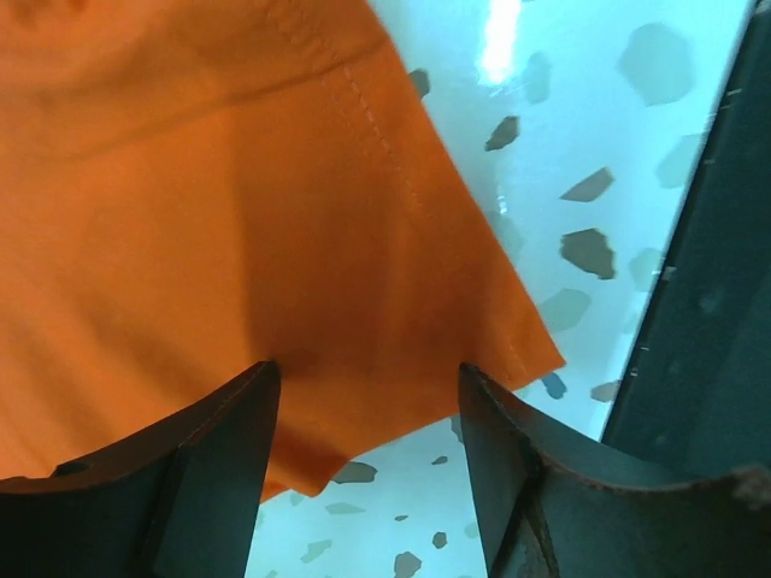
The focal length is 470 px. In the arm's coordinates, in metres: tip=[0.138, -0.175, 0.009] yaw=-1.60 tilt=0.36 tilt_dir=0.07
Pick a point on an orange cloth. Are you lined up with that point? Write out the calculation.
Orange cloth: at (234, 193)
Spot straight below the gripper: (367, 365)
Gap right in the picture ≈ -0.035 m
Gap up in the picture ≈ 0.056 m
Picture right, in the arm's axes = (cos(yaw), sin(yaw)) = (cos(-1.60), sin(-1.60)) = (-0.029, -1.000)
Picture up, in the arm's axes = (-sin(yaw), cos(yaw)) = (1.000, -0.029)
Move = gap right * picture right + gap up * picture up = -0.035 * (-0.029, -1.000) + 0.056 * (1.000, -0.029) = (0.057, 0.033) m
Goal = tip + move = (0.138, -0.175) + (0.057, 0.033) = (0.195, -0.142) m
Distance to move = sqrt(0.057^2 + 0.033^2) = 0.066 m
Lined up (within 0.02 m)? 0.066 >= 0.02, so no
